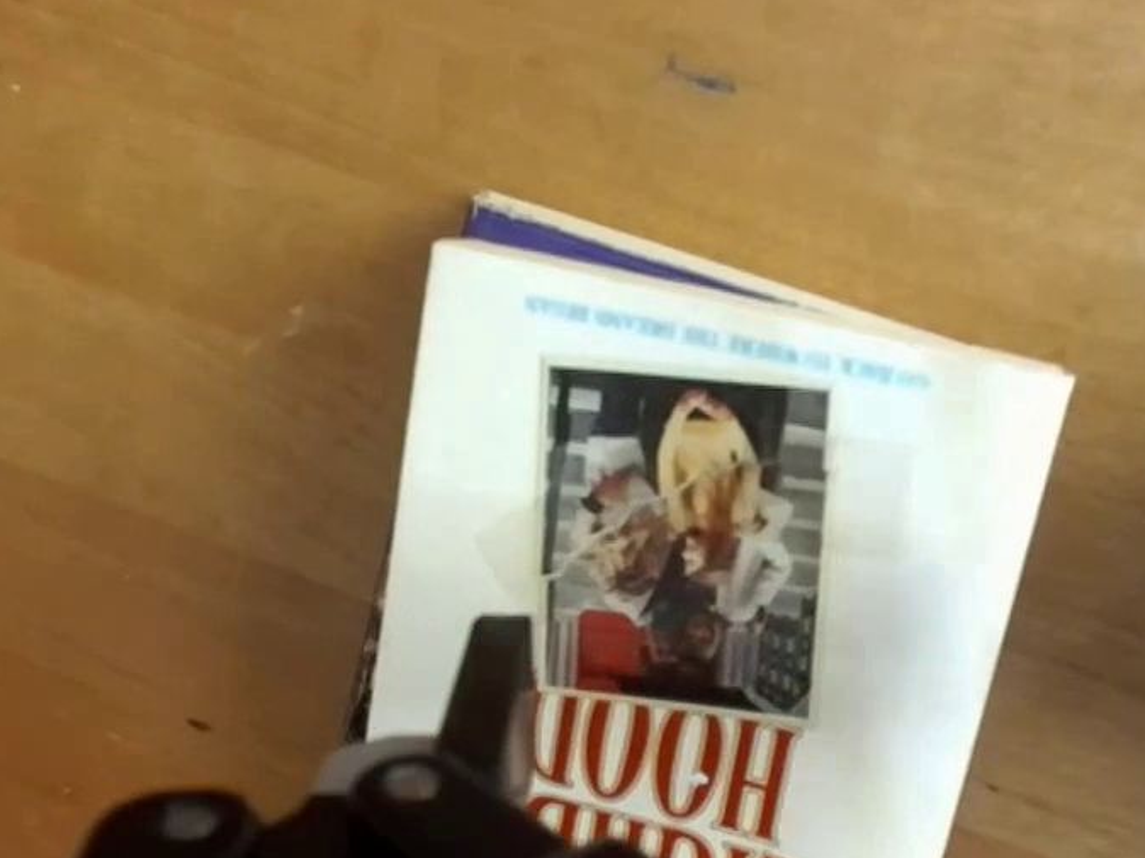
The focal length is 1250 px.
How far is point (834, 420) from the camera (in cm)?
20.0
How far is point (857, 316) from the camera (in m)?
0.240
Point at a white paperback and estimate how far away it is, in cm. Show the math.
Position in the image: (721, 474)
Edge pixels: (399, 501), (991, 674)
Size in the image = √((991 − 399)² + (674 − 501)²) = 617 px
Physical size ≈ 10.5 cm
Distance from the camera = focal length × physical size / size in the image = 1250 × 10.5 / 617 = 21.3 cm
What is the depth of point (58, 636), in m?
0.304
